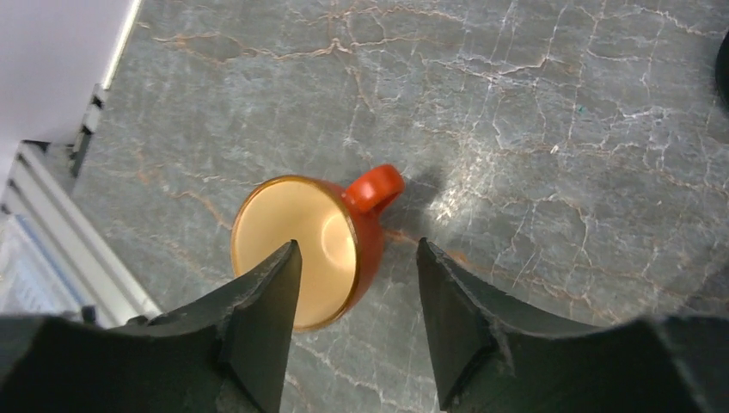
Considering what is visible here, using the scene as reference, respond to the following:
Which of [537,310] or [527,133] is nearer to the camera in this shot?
[537,310]

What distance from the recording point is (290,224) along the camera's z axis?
162 millimetres

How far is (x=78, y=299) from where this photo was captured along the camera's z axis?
31.2cm

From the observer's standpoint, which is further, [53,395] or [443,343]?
[443,343]

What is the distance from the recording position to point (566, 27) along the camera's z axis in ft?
0.504

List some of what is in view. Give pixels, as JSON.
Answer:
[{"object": "orange-brown mug", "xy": [305, 249]}]

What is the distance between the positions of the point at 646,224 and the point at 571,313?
0.152 ft

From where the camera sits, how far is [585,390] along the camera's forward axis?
4.6cm

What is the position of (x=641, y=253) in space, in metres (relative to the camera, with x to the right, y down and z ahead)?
(0.111, 0.018, 0.146)

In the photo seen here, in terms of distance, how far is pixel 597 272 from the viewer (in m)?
0.153

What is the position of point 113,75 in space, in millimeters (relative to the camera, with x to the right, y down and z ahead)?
(-191, -102, 283)

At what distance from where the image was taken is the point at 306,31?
20.8 cm

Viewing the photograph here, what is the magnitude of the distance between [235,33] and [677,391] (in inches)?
10.11

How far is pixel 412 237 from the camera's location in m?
0.186

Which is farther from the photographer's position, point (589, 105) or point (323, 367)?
point (323, 367)

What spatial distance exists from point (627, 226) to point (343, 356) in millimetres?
150

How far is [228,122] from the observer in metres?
0.235

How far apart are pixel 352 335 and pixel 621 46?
0.182 metres
